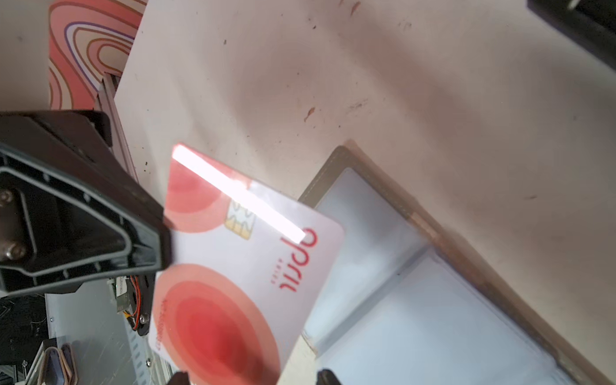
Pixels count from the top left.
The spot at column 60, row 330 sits 54.6 centimeters from the camera.
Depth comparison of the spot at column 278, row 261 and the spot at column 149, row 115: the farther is the spot at column 149, row 115.
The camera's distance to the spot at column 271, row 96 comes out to 23.9 centimeters.
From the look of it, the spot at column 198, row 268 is 9.0 centimeters from the camera.
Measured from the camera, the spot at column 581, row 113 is 14.1 centimeters away.
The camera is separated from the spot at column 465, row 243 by 15.7 centimeters.
